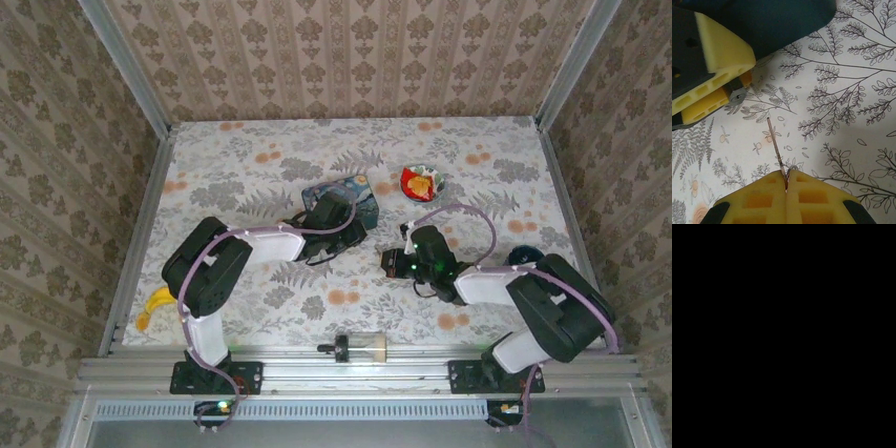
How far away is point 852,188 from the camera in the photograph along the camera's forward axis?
10.1 centimetres

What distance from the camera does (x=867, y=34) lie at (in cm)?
11.0

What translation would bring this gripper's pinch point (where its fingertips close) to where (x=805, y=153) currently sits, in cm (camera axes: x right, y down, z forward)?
(1.4, -0.8, 2.9)

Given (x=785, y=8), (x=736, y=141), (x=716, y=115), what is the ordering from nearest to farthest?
(x=785, y=8) < (x=736, y=141) < (x=716, y=115)

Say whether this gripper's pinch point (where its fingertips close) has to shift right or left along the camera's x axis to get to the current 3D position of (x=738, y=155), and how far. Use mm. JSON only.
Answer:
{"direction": "left", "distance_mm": 42}

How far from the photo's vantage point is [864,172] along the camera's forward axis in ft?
0.32

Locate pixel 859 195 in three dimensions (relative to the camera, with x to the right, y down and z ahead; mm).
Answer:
(41, 45, 98)

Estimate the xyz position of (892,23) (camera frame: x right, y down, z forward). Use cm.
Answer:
(6.2, -5.0, 10.2)

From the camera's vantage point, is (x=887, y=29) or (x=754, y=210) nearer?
(x=754, y=210)

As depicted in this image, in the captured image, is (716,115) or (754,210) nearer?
(754,210)

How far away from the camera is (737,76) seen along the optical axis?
4.55 inches

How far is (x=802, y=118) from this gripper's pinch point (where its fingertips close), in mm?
49

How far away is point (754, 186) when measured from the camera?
74 mm

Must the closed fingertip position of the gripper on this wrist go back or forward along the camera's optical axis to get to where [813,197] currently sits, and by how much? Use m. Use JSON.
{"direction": "back", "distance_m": 0.022}

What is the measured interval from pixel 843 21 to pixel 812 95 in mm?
53

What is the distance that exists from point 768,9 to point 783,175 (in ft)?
0.31

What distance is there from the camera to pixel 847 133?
108 mm

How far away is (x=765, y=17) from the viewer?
0.11 meters

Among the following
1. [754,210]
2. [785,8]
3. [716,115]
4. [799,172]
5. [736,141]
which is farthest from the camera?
[716,115]

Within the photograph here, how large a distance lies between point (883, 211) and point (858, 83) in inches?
2.73

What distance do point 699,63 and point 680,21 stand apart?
0.02 m

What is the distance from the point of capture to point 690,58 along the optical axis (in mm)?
87

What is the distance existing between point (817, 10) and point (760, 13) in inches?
1.46

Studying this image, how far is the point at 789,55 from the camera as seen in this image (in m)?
0.15

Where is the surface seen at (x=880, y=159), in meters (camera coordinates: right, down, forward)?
(0.051, 0.025, 0.095)

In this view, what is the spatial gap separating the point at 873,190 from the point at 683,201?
20.8cm

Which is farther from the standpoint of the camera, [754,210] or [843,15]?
[843,15]
